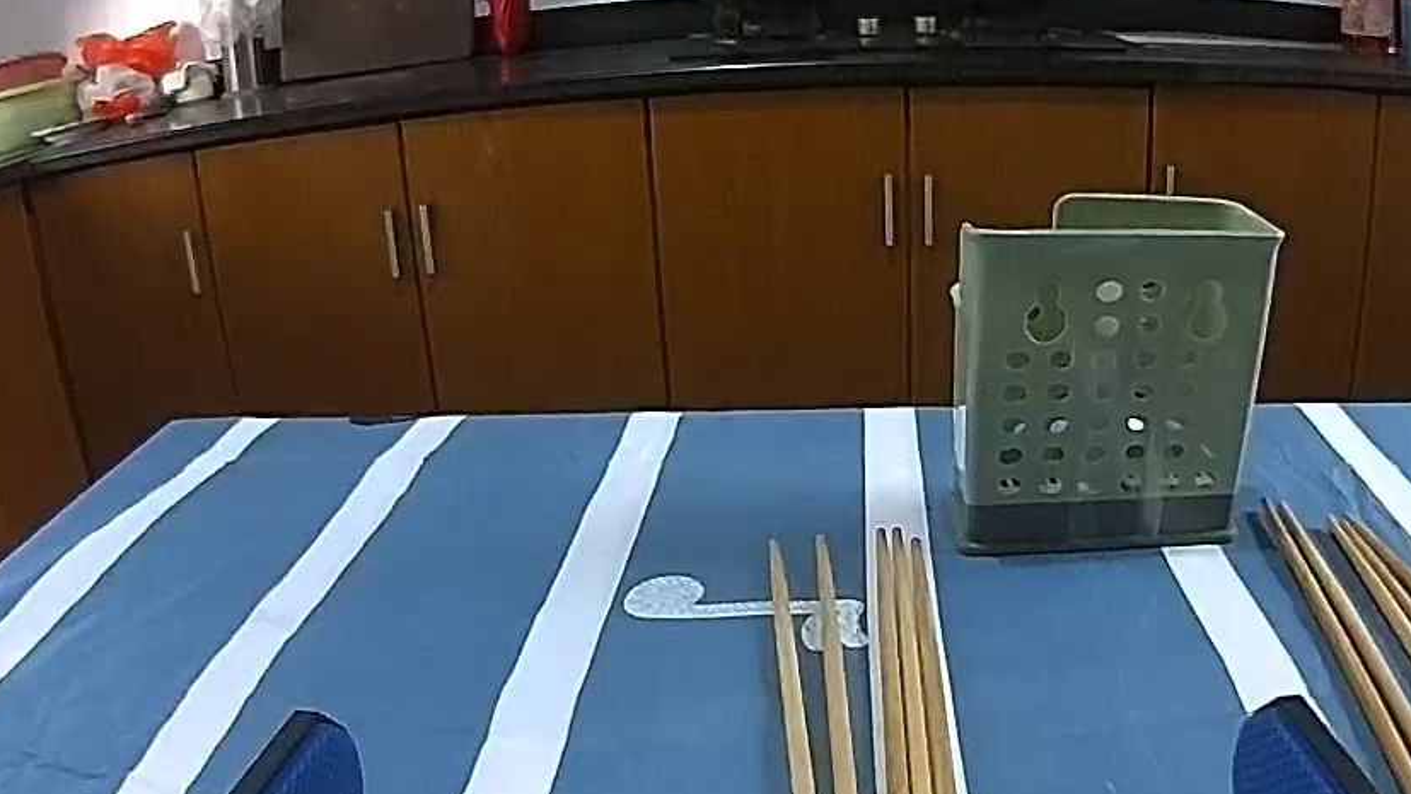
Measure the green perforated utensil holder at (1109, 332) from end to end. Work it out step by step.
Actual span ≈ 15.7 cm
Opposite edges: (1116, 545), (1119, 195)
Span in the image = √((1119 - 1116)² + (545 - 195)²) = 350 px
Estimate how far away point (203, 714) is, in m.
0.35
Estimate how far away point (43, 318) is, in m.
1.55
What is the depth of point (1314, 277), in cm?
161.9
